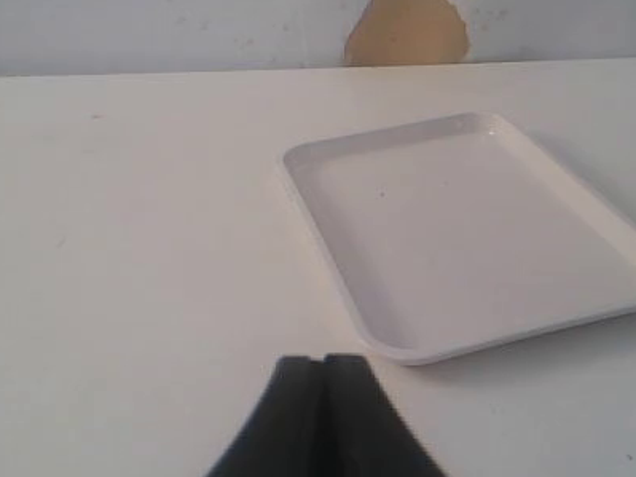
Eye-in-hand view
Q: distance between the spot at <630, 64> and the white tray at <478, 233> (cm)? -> 32.4
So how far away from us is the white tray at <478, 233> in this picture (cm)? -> 49.3
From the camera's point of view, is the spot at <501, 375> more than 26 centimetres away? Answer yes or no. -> yes
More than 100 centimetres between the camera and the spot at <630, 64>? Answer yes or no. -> no
